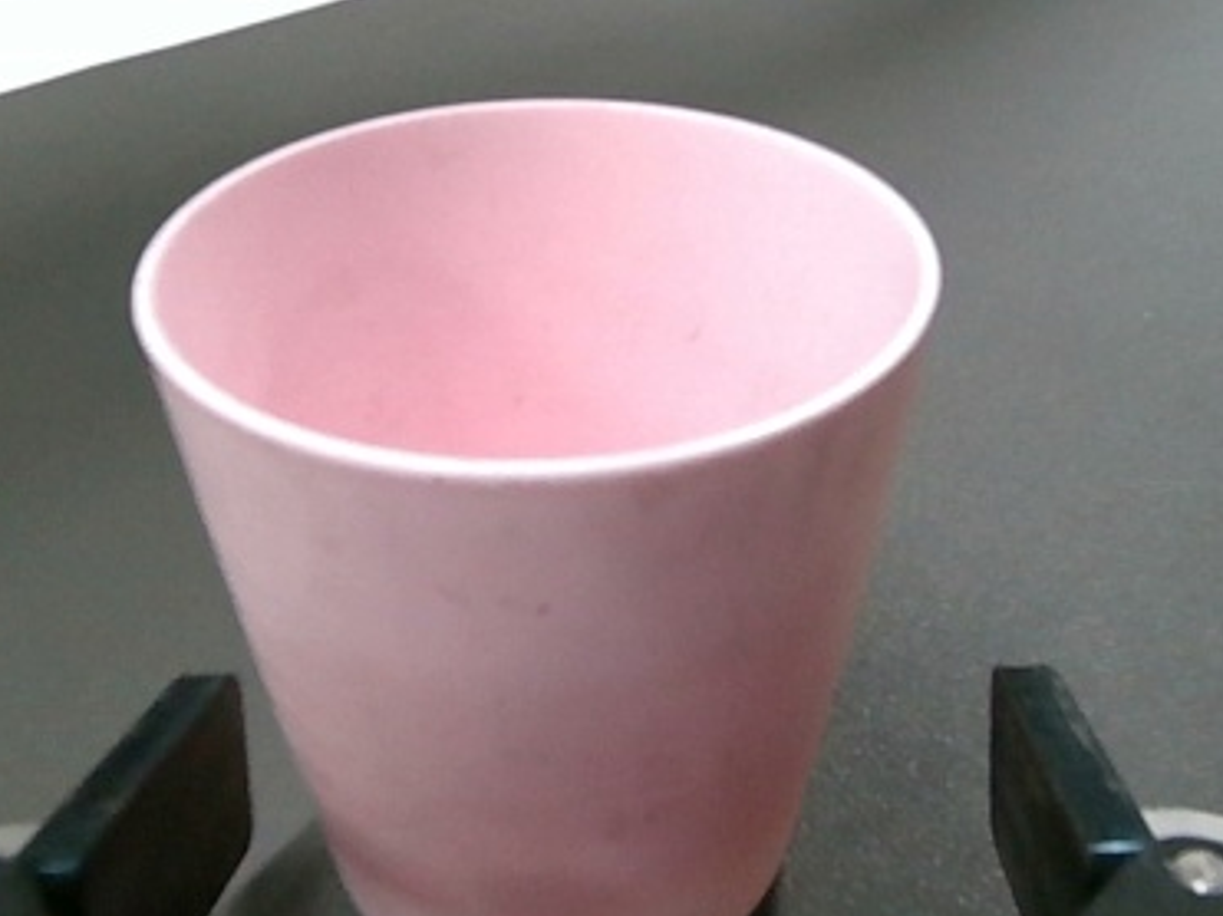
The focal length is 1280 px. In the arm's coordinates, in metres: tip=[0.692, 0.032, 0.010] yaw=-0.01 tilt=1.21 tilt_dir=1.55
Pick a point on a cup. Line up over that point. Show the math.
Cup: pixel (538, 383)
Where the gripper would land: (627, 790)
Gap right in the picture ≈ -0.011 m
Gap up in the picture ≈ 0.019 m
Picture right, in the arm's axes = (cos(yaw), sin(yaw)) = (cos(-0.01), sin(-0.01)) = (1.000, -0.010)
Picture up, in the arm's axes = (-sin(yaw), cos(yaw)) = (0.010, 1.000)
Move = gap right × picture right + gap up × picture up = -0.011 × (1.000, -0.010) + 0.019 × (0.010, 1.000) = (-0.011, 0.019) m
New position = tip + move = (0.692, 0.032) + (-0.011, 0.019) = (0.681, 0.051) m
Length of the move = √((-0.011)² + 0.019²) = 0.022 m
Lined up already (within 0.02 m)? 0.022 ≥ 0.02, so no
